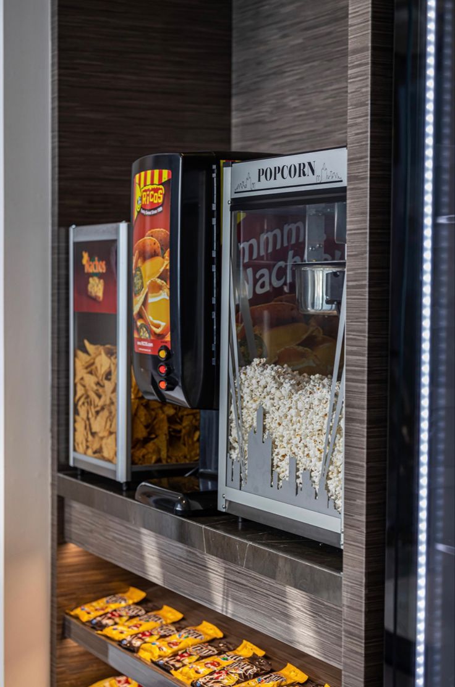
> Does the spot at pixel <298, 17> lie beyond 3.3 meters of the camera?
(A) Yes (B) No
(B) No
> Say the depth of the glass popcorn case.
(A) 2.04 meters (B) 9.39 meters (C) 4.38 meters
(A) 2.04 meters
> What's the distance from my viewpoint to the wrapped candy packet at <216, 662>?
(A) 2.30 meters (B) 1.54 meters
(A) 2.30 meters
